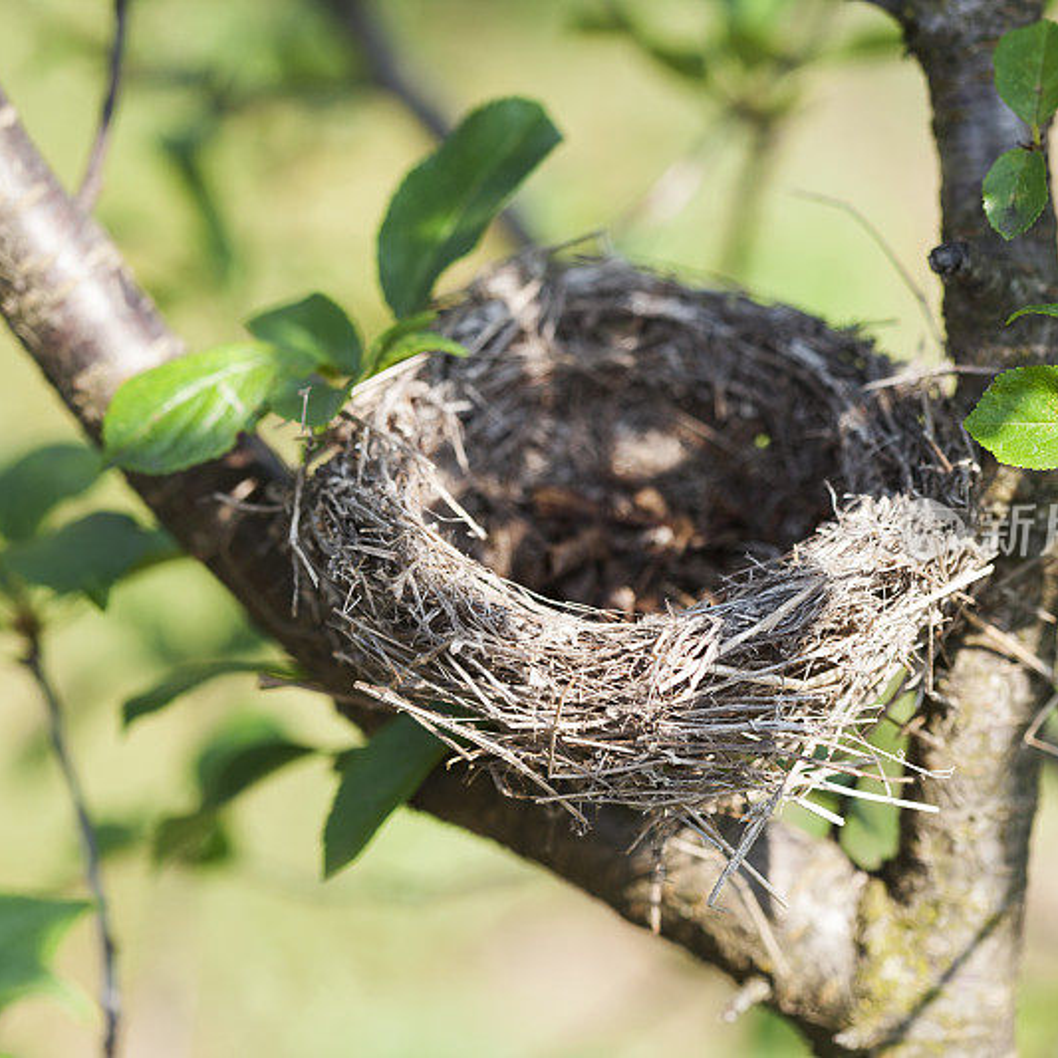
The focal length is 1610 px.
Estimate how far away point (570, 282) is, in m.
0.367
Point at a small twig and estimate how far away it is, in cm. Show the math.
Location: (82, 832)
Edge pixels: (30, 618), (114, 1055)
Apparent size = √((114 − 30)² + (1055 − 618)²) = 445 px
Actual size ≈ 9.5 cm
Depth = focal length × actual size / apparent size = 1610 × 9.5 / 445 = 34.4 cm
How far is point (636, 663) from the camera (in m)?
0.277
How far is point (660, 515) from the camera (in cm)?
40.2
